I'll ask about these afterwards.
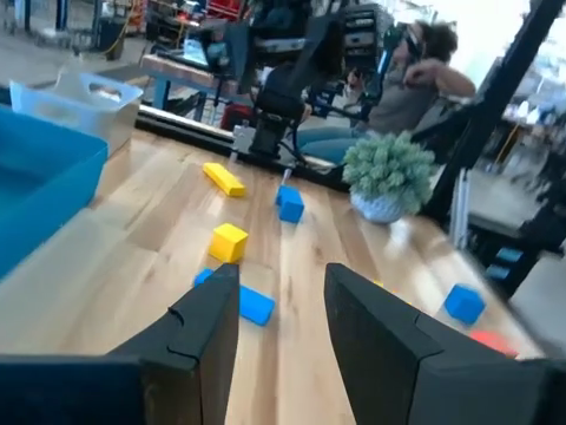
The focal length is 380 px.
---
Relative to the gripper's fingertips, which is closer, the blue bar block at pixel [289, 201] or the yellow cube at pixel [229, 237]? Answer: yellow cube
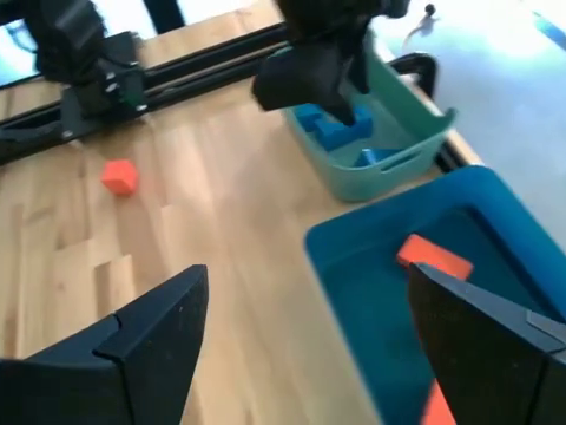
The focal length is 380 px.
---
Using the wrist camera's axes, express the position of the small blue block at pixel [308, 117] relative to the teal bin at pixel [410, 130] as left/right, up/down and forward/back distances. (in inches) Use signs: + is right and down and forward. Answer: [-4.7, -0.7, 0.6]
